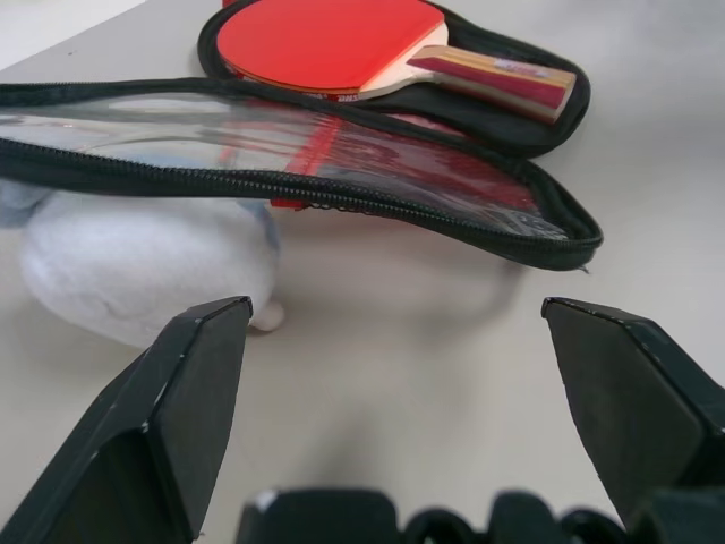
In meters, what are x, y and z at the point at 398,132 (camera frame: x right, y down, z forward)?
(0.018, -0.074, 0.233)

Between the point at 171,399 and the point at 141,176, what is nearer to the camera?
the point at 171,399

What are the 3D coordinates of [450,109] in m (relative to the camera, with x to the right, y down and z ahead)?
(0.051, -0.096, 0.259)

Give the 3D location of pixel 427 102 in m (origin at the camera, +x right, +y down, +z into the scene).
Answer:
(0.038, -0.101, 0.262)

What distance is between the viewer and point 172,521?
6.5 cm

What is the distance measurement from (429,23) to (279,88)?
0.121m

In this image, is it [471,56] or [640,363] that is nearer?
[640,363]

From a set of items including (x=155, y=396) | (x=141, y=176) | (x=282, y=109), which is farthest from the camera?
(x=282, y=109)

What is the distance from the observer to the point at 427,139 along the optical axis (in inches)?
9.20

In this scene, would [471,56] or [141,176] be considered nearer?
[141,176]

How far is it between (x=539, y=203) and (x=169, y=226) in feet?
0.485

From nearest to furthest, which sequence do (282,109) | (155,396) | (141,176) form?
(155,396) < (141,176) < (282,109)

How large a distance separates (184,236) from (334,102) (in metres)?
0.145

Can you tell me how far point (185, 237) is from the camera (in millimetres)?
133

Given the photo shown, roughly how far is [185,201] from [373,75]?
0.555ft

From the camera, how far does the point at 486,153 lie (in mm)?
229

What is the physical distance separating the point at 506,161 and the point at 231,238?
150 millimetres

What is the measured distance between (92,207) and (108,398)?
9.1 centimetres

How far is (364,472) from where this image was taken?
13.1 cm

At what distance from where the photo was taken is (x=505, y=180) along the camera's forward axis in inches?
8.40

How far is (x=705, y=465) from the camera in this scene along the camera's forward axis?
59 millimetres

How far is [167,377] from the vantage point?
0.063 m

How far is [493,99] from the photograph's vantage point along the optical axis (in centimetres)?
26.0
